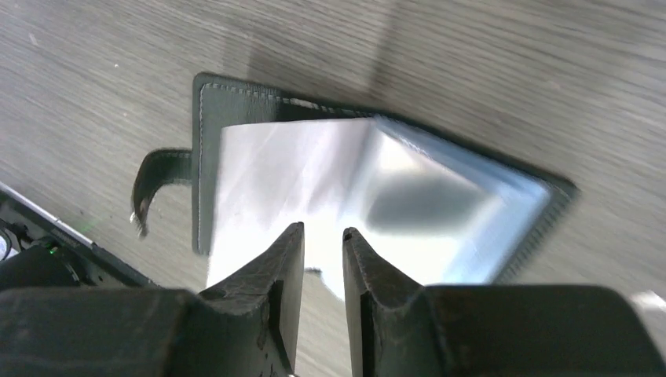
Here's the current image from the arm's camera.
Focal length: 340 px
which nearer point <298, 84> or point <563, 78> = point <563, 78>
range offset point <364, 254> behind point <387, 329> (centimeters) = 6
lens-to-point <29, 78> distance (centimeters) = 24
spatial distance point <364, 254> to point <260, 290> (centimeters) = 4
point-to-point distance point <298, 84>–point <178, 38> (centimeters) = 7
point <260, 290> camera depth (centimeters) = 8
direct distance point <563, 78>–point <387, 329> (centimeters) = 12
